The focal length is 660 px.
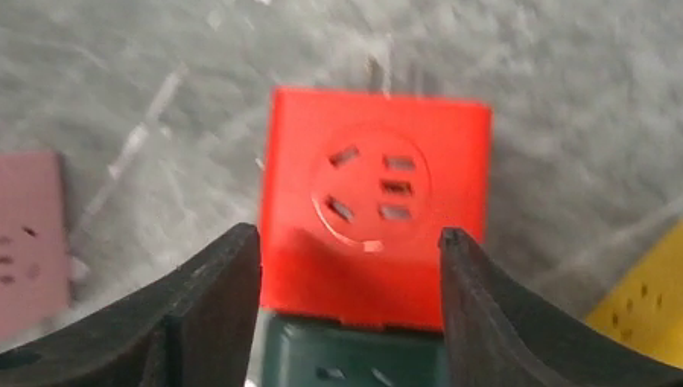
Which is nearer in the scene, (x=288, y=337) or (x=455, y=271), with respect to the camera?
(x=455, y=271)

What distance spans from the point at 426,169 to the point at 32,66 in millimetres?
164

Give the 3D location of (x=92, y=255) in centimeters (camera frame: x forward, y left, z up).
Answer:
(25.4, 9.3, -2.3)

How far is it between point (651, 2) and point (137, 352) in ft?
0.662

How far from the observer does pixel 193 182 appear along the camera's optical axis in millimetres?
244

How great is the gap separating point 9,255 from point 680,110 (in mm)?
230

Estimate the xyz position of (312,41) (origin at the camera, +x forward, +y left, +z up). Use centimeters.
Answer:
(23.1, 1.0, 5.4)

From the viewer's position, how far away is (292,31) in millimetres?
232

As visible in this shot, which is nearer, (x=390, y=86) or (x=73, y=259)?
(x=390, y=86)

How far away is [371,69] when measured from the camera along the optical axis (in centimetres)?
22.9

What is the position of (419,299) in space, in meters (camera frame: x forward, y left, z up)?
(0.172, -0.020, -0.027)

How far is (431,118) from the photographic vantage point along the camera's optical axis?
0.168 meters

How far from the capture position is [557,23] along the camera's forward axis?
8.56 inches

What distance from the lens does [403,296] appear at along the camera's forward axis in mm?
173

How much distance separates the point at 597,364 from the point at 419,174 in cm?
10.1

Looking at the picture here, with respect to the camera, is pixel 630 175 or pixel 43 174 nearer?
pixel 630 175

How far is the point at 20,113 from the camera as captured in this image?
0.252m

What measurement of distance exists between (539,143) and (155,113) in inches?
5.42

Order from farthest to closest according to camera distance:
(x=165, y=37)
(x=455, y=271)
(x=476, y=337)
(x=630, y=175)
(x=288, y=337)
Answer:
(x=165, y=37) → (x=630, y=175) → (x=288, y=337) → (x=455, y=271) → (x=476, y=337)

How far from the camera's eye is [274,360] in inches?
7.16

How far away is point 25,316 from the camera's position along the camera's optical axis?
235 millimetres

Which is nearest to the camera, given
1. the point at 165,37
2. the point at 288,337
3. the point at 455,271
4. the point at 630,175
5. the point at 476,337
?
the point at 476,337

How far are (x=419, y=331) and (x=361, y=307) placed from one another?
17mm
